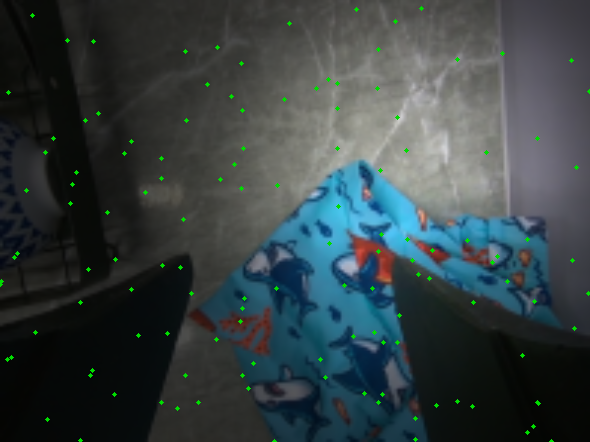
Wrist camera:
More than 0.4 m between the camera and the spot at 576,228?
no

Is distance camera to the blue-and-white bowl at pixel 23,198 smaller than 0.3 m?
yes

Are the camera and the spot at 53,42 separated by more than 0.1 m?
yes

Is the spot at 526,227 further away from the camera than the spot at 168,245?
no

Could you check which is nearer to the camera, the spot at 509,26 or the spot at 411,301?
The spot at 411,301 is closest.

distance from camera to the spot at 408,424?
Maybe 0.290 m.

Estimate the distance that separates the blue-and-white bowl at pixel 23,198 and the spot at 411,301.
Straight line: 0.242 m.

